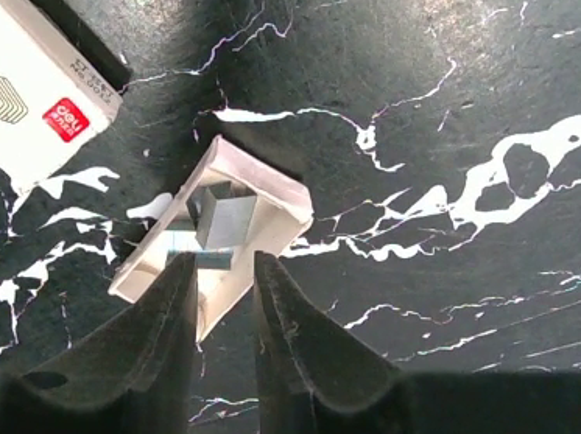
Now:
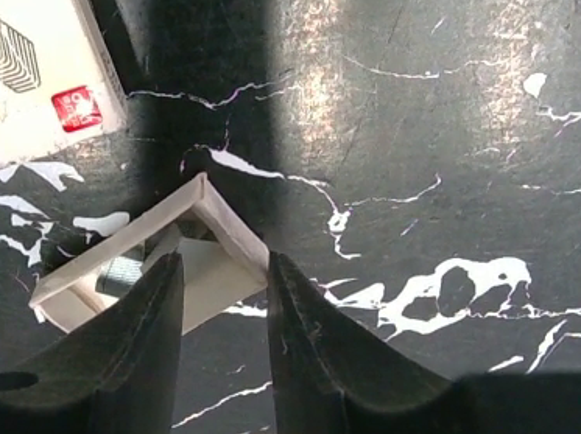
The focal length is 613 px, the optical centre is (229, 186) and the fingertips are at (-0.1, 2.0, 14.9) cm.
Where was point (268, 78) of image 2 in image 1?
[236, 27]
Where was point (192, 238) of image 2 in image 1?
[231, 198]
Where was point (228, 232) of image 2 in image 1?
[253, 186]
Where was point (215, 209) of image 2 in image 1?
[233, 168]
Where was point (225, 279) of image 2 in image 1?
[276, 226]
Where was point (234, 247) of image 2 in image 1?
[267, 198]
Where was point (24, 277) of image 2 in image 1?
[109, 274]
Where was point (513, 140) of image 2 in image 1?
out of view
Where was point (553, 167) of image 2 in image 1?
out of view
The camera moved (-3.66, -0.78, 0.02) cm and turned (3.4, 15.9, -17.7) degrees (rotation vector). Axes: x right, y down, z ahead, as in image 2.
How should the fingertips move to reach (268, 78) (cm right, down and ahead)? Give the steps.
Match in image 1: (236, 27)
Lens distortion: small
Corrected for the turn = (236, 27) rotated by (-3.4, -15.9, 17.7) degrees = (110, 45)
Shift in x = 110 − 268 = -158 px
Pixels from centre = 110 − 229 = -119 px
Depth = (focal length × move right − pixels from centre × move ahead) / shift = (613 × (-3.66) − (-119) × 0.02) / (-158) = (-2243.58 − (-2.38)) / (-158) = -2241.2 / (-158) = 14.2 cm
Right of the camera = (x − centre x) × depth / focal length = (268 − 229) × 14.2 / 613 = 0.9 cm
Down from the camera = (y − centre y) × depth / focal length = (78 − 186) × 14.2 / 613 = -2.5 cm
From the fingertips = (right, down, depth) − fingertips = (0.9, -2.5, 14.2) − (-0.1, 2.0, 14.9) = (1.0, -4.5, -0.7) cm
Between the fingers? no
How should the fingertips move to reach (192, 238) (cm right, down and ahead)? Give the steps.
Match in image 1: (231, 198)
Lens distortion: small
Corrected for the turn = (231, 198) rotated by (-3.4, -15.9, 17.7) degrees = (49, 208)
Shift in x = 49 − 192 = -143 px
Pixels from centre = 49 − 229 = -180 px
Depth = (focal length × move right − pixels from centre × move ahead) / shift = (613 × (-3.66) − (-180) × 0.02) / (-143) = (-2243.58 − (-3.6)) / (-143) = -2239.98 / (-143) = 15.7 cm
Right of the camera = (x − centre x) × depth / focal length = (192 − 229) × 15.7 / 613 = -0.9 cm
Down from the camera = (y − centre y) × depth / focal length = (238 − 186) × 15.7 / 613 = 1.3 cm
From the fingertips = (right, down, depth) − fingertips = (-0.9, 1.3, 15.7) − (-0.1, 2.0, 14.9) = (-0.8, -0.7, 0.8) cm
Between the fingers? maybe
